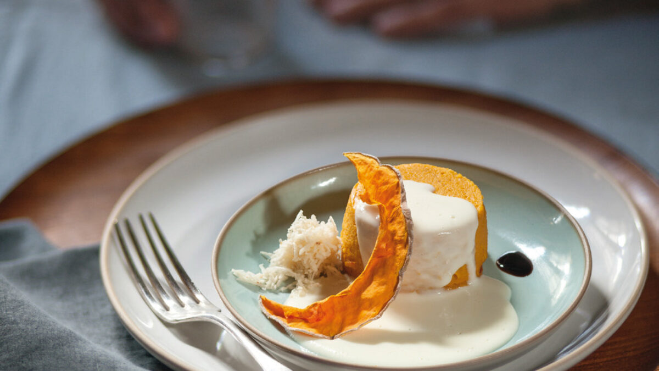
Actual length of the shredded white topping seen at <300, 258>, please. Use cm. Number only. 5.0
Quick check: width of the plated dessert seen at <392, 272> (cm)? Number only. 12.1
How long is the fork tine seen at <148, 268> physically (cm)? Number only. 4.7
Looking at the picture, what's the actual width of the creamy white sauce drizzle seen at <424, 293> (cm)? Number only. 9.2
